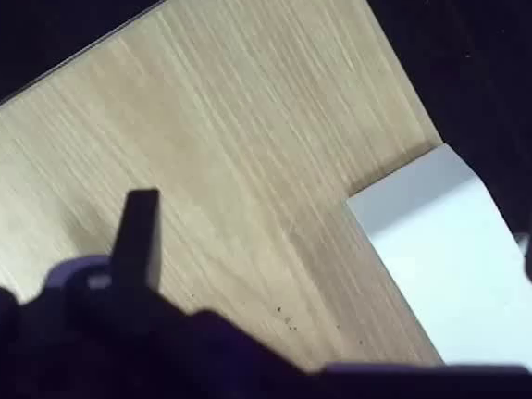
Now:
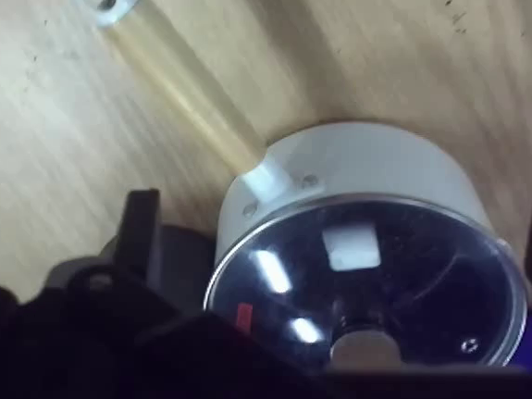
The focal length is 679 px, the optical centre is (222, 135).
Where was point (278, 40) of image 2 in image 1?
hidden
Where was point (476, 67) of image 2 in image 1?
[310, 353]
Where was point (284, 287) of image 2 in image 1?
out of view
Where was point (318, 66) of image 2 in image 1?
hidden
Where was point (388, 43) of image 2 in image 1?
hidden
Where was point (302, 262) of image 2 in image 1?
out of view
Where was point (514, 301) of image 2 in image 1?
out of view
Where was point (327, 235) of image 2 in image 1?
out of view
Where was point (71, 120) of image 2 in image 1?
out of view
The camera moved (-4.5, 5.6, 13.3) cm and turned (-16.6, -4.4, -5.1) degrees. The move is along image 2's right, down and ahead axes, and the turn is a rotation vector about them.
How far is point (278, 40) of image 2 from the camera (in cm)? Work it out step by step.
In image 1: hidden, so can't triangulate
Depth by eye ≈ 37.3 cm
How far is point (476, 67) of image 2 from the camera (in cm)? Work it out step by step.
In image 1: (310, 353)
Lens distortion: small
Without the rotation = (310, 353) rotated by (16.6, 4.4, 5.1) degrees = (348, 160)
Shift in x = 348 - 476 = -128 px
Pixels from centre = 348 - 222 = 126 px
Depth = (focal length × move right - pixels from centre × move ahead) / shift = (679 × (-4.5) - 126 × 13.3) / (-128) = (-3055.5 - 1675.8) / (-128) = -4731.3 / (-128) = 37.0 cm
